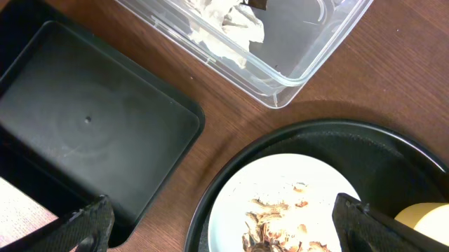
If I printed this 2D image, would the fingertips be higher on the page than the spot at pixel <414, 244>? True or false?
true

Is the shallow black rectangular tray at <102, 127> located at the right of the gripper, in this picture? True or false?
false

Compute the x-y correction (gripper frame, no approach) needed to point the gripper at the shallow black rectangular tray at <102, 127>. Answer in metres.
0.159 meters left, then 0.057 meters down

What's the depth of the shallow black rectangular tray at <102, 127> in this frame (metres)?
approx. 0.293 meters

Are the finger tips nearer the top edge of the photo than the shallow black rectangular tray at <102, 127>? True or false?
false

